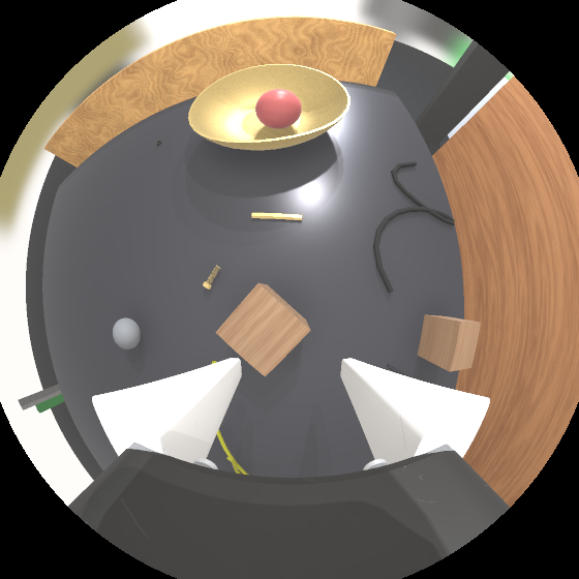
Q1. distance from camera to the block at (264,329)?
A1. Around 0.142 meters.

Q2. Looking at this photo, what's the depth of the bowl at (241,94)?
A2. About 0.176 meters from the camera.

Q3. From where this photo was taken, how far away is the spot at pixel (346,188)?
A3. That's 0.195 meters.

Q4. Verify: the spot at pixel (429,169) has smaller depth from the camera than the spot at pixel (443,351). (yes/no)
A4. no

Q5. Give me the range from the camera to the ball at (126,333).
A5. Around 0.165 meters.

